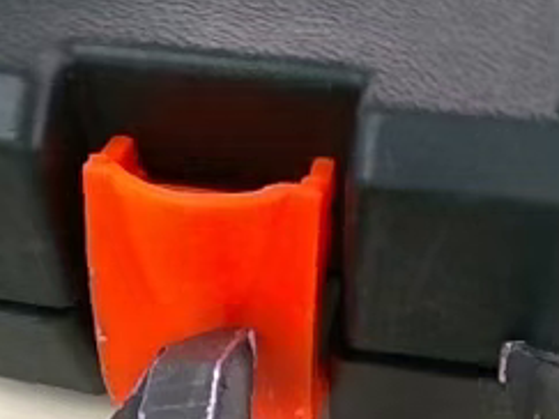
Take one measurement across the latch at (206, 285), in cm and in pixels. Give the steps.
Actual size: about 2.9 cm
Endpoints: (87, 280), (322, 291)
Size in pixels = sqrt((322 - 87)^2 + (291 - 280)^2) = 235 px
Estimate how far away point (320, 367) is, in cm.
11.6
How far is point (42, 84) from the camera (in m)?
0.100
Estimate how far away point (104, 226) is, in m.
0.102
